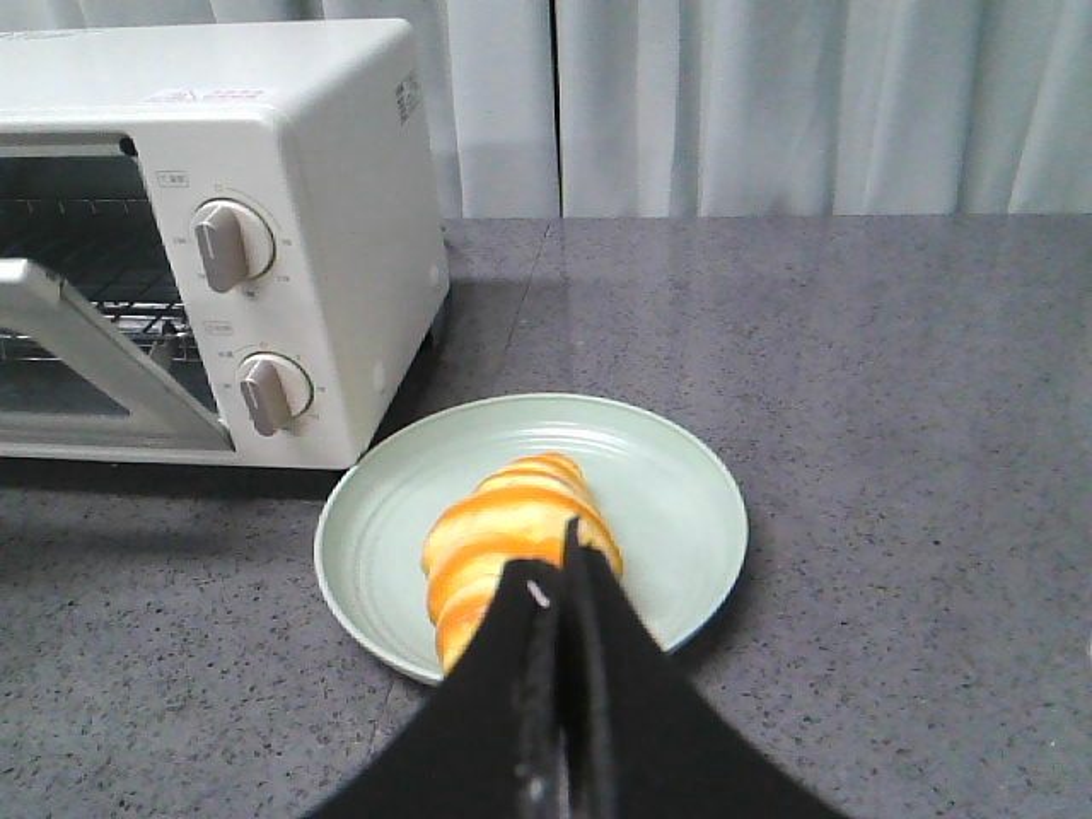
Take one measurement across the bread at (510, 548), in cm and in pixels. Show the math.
Real span ≈ 7.6 cm
Edges: (429, 594), (594, 502)
Apparent span = √((594 − 429)² + (594 − 502)²) = 189 px
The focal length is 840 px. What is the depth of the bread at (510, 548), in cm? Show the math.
Depth = focal length × real span / apparent span = 840 × 7.6 / 189 = 33.8 cm
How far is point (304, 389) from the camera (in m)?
0.394
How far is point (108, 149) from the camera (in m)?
0.338
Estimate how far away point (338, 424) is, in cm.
40.6
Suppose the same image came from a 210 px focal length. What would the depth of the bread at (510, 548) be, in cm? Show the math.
Depth = focal length × real span / apparent span = 210 × 7.6 / 189 = 8.4 cm
